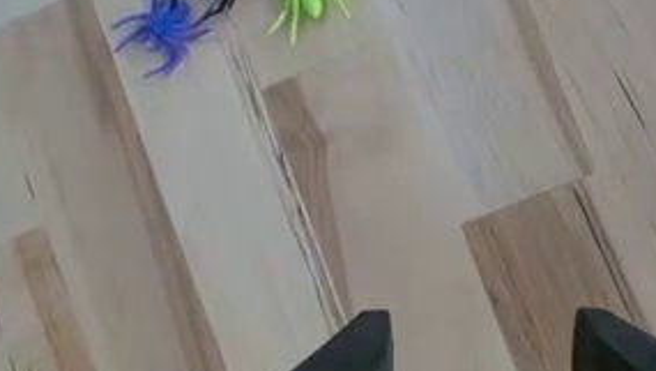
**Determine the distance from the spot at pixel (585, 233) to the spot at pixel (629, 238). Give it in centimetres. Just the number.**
1.3

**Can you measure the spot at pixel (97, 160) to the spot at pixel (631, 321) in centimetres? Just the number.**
18.1

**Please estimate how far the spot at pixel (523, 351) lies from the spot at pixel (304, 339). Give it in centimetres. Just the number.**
6.9

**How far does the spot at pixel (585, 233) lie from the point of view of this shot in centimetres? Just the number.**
21.8

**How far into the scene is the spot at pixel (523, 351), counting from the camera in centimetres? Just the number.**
22.2

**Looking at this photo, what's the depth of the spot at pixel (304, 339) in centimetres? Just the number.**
24.2

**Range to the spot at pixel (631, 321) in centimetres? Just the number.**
21.4

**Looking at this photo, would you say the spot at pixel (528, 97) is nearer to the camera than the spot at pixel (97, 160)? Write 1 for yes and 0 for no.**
1

